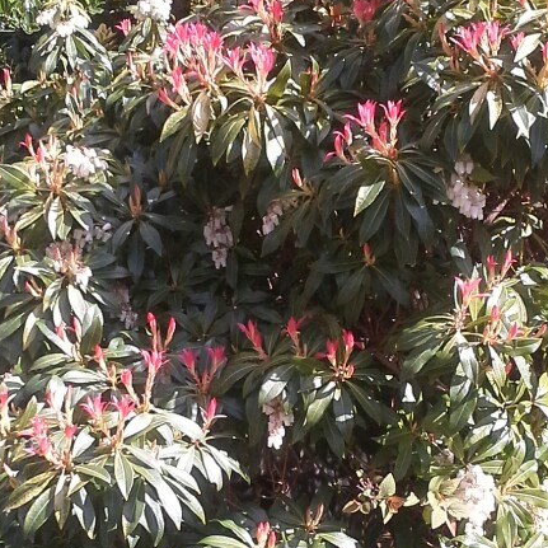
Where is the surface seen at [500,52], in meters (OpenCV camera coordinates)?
(0.47, -0.46, 2.16)

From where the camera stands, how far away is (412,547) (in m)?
2.49

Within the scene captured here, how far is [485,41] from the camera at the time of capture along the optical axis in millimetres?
2117

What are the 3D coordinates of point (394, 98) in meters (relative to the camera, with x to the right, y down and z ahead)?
(0.28, -0.40, 2.38)

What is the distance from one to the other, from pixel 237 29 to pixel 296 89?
0.79ft

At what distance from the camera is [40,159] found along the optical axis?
2476 millimetres

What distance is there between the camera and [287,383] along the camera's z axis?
2.18m

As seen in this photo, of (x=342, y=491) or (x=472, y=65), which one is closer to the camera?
(x=472, y=65)

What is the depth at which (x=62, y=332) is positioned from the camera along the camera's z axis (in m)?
2.22

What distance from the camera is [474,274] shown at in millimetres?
2310

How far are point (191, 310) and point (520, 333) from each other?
2.52 feet

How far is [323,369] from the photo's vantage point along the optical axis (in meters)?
2.23

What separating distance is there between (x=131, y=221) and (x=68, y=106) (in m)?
0.59

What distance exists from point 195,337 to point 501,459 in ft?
2.44

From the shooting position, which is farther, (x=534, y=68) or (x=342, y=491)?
(x=342, y=491)

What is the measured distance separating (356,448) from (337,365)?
350 millimetres

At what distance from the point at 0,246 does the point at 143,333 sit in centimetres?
38

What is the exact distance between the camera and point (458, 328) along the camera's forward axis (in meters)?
2.15

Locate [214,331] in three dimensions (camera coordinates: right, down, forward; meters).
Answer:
(-0.14, 0.13, 2.43)

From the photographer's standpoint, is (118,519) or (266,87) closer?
(118,519)

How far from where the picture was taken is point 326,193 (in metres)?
2.19
